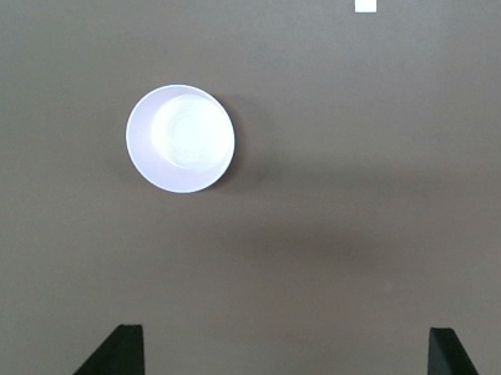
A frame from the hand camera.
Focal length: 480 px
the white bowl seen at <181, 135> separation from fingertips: 17.4 in
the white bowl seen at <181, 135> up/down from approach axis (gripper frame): 1.9 in up
